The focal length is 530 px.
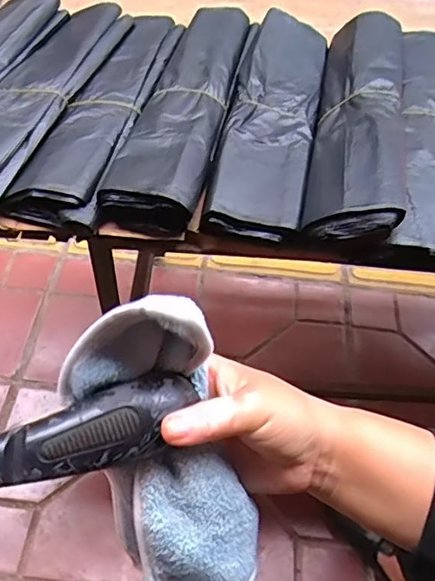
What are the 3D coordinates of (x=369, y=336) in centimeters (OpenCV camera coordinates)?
(30.9, 9.3, 108.1)

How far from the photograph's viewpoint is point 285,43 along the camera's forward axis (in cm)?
59.4

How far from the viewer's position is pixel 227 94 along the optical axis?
55.1cm

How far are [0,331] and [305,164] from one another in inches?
30.37

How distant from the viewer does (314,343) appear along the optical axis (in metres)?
1.081

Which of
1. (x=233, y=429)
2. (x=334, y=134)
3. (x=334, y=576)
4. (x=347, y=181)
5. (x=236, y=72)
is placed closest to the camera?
(x=233, y=429)

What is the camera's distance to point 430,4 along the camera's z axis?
2.639 feet

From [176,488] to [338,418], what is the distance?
0.371ft

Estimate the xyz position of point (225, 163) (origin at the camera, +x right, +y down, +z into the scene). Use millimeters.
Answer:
(7, -116, 478)

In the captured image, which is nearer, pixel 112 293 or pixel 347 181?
pixel 347 181

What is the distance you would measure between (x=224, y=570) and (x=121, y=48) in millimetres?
545

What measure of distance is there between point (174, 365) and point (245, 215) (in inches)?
6.70

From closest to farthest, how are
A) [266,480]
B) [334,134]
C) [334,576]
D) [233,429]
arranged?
[233,429] < [266,480] < [334,134] < [334,576]

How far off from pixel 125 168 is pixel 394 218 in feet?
0.771

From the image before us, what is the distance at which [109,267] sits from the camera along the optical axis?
54.3cm

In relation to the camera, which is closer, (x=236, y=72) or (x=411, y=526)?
(x=411, y=526)

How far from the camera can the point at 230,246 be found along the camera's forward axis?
480 mm

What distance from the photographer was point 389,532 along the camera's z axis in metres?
0.342

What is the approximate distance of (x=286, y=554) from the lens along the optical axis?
2.724 feet

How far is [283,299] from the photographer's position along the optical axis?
110.1 centimetres

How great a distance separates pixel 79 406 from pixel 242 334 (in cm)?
80.5

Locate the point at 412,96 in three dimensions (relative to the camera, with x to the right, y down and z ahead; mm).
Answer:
(199, -197, 533)

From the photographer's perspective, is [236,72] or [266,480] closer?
[266,480]
